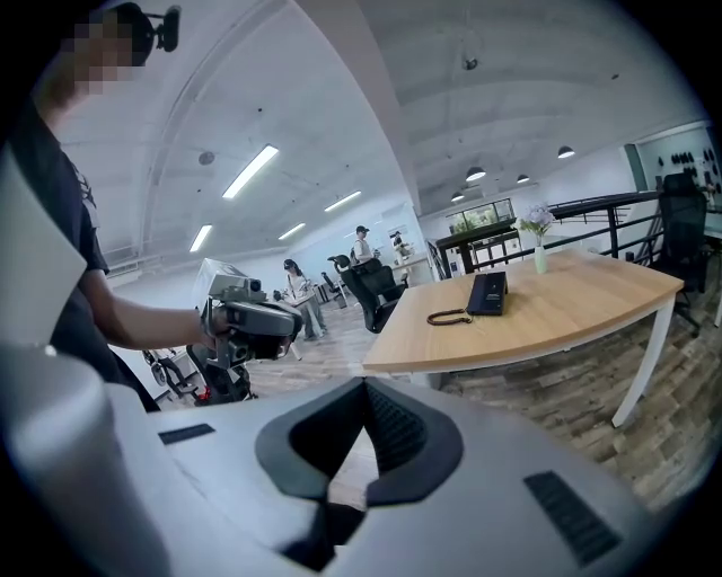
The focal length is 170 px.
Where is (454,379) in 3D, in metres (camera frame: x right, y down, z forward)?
(0.708, 0.687, 1.152)

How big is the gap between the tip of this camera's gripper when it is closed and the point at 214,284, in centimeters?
23.5

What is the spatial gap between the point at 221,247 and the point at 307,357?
4.180 metres

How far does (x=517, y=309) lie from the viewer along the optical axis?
1.461ft

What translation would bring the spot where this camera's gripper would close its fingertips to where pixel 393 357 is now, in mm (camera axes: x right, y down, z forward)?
(98, 150, 388)

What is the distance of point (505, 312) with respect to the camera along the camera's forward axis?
1.512 ft

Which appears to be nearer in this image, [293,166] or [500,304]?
[500,304]

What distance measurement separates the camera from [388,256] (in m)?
5.003

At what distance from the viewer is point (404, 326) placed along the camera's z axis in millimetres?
667

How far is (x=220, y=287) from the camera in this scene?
8.19 inches

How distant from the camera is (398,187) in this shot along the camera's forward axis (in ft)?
15.201

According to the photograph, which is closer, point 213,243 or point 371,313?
point 371,313

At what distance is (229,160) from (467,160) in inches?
222.72

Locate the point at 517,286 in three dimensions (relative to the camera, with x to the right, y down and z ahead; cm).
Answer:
(65.0, -1.9, 57.5)

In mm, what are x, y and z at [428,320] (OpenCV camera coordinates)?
(243, 110, 612)

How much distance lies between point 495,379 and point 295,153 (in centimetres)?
419.9

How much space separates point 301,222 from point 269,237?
48.82 inches

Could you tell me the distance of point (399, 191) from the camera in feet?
15.366

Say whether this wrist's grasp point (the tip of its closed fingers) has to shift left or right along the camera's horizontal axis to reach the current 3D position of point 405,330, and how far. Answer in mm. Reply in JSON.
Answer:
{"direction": "right", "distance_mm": 167}

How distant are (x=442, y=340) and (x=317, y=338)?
113.83 inches

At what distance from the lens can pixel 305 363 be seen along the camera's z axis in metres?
2.247

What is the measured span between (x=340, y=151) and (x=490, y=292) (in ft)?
12.561

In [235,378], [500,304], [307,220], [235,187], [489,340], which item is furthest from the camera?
[307,220]

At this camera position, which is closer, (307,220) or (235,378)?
(235,378)

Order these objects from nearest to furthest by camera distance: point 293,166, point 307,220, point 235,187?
point 235,187 < point 293,166 < point 307,220

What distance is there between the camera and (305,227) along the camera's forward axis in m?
5.433

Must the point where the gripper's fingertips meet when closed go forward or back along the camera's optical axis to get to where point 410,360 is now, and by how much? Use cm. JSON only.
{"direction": "forward", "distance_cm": 34.9}
